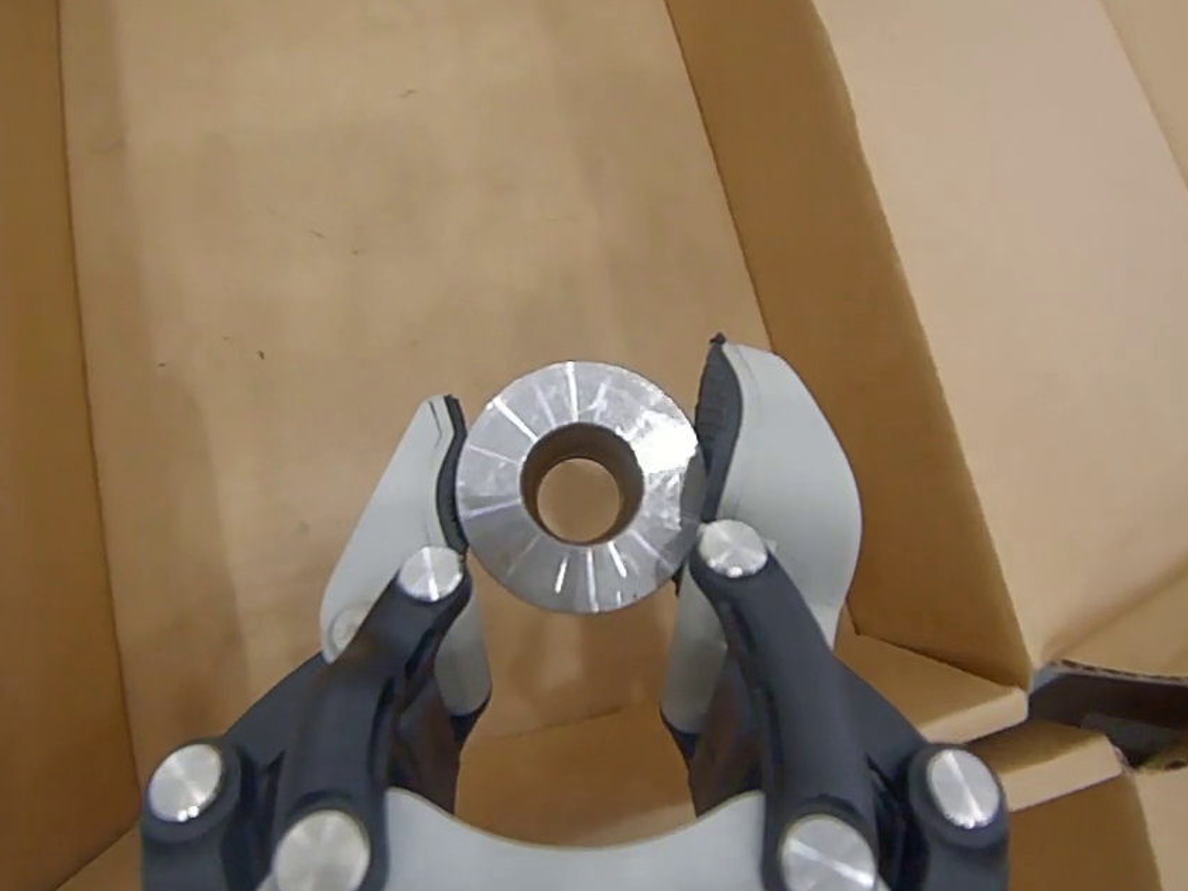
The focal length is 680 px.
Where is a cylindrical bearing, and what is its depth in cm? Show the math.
Pixel: (568, 410)
Edge pixels: (578, 362), (578, 612)
Size in the image = 612 - 362 = 250 px
Actual size: about 4.1 cm
Distance = focal length * actual size / size in the image = 680 * 4.1 / 250 = 11.2 cm
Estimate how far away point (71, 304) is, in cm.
19.3
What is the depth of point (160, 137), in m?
0.209
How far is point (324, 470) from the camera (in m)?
0.195
